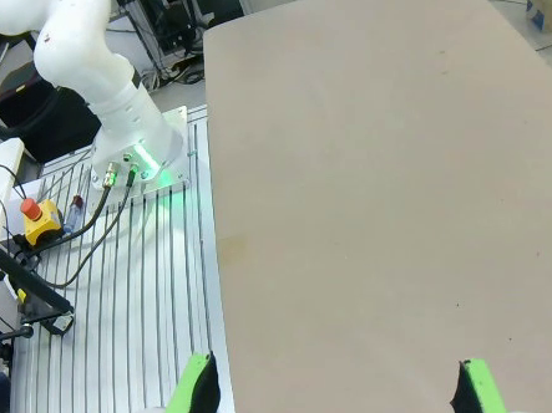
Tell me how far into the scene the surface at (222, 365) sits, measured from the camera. The surface at (222, 365) lies at roughly 25.6 inches from the camera.
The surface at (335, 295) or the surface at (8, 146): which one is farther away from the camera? In this photo, of the surface at (335, 295) and the surface at (8, 146), the more distant one is the surface at (8, 146).
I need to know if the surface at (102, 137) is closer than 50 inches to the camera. Yes.
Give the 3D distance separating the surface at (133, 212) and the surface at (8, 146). The surface at (133, 212) and the surface at (8, 146) are 17.7 inches apart.
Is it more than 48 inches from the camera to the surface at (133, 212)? No.
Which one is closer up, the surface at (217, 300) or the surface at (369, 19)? In this photo, of the surface at (217, 300) and the surface at (369, 19), the one closer to the camera is the surface at (217, 300).
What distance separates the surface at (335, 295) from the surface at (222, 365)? The 3D distance between the surface at (335, 295) and the surface at (222, 365) comes to 9.6 inches.
